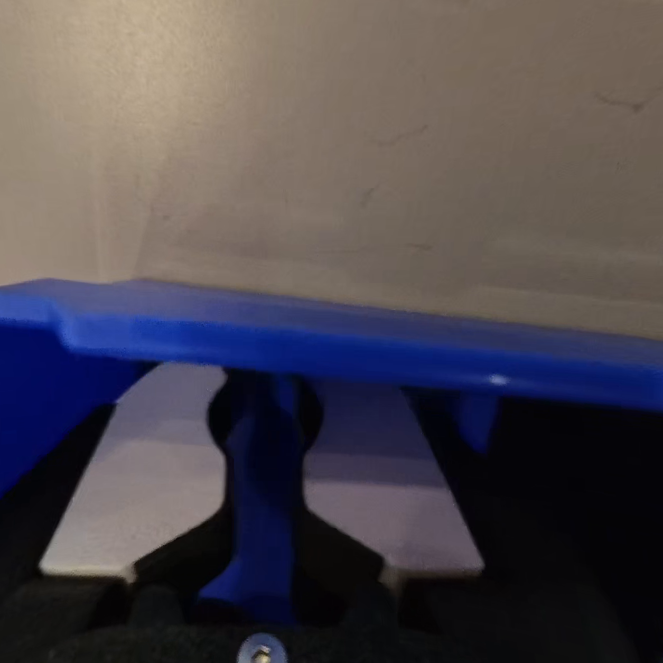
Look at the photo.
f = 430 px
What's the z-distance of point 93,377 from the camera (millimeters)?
108
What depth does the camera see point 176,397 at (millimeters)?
91
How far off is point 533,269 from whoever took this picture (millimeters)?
154
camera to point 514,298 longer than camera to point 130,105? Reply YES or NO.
YES.
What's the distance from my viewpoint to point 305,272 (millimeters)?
144
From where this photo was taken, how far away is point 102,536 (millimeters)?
59
